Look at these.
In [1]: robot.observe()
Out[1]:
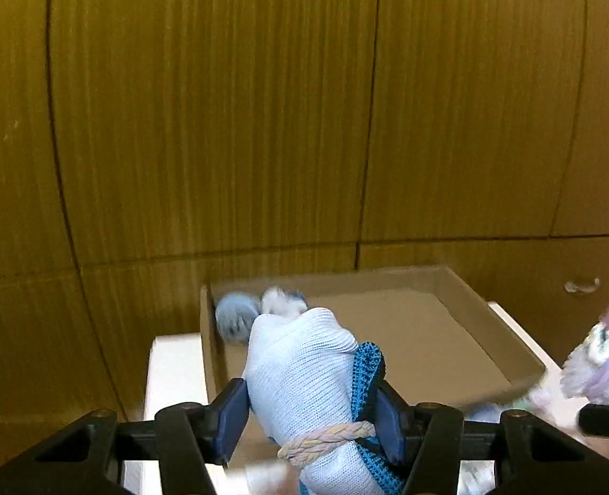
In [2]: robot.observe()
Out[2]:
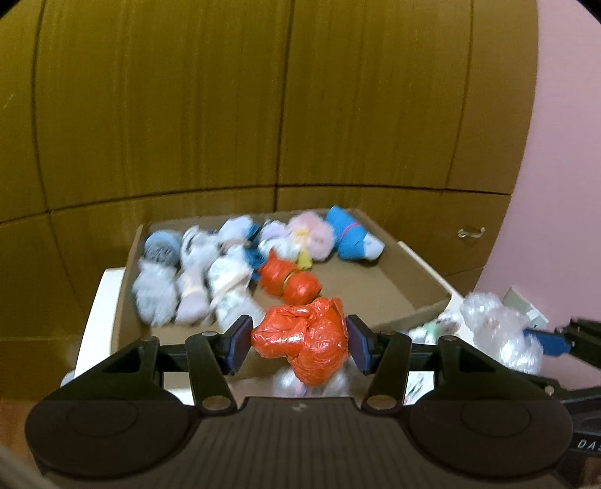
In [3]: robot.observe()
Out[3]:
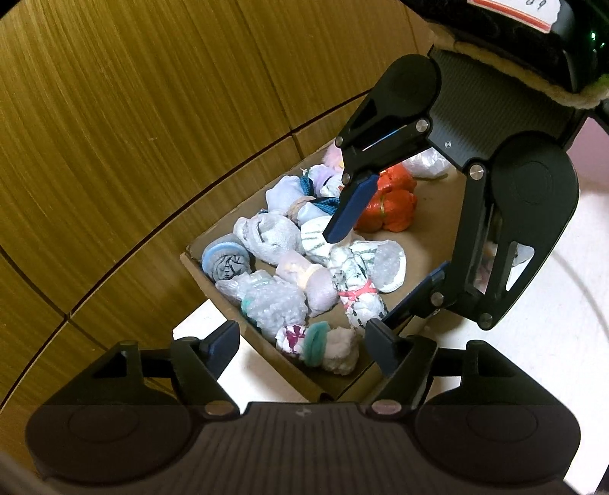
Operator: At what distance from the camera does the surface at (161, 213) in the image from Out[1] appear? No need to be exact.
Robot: Approx. 402 mm
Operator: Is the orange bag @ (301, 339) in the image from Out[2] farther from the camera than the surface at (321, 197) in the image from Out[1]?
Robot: No
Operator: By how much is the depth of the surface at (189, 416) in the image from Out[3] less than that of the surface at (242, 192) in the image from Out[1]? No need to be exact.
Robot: 363 mm
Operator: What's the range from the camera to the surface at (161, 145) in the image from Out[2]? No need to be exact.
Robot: Approx. 288 mm
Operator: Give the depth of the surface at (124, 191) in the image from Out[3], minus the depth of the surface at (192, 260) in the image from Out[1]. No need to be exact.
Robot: -207 mm
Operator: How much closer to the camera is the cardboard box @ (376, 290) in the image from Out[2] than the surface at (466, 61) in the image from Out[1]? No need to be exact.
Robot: 92 mm
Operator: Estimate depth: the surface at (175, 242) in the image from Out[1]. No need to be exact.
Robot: Approx. 419 mm
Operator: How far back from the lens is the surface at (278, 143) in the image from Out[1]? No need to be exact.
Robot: Approx. 396 mm
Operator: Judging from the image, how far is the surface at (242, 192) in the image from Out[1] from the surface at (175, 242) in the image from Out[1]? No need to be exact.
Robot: Approx. 93 mm
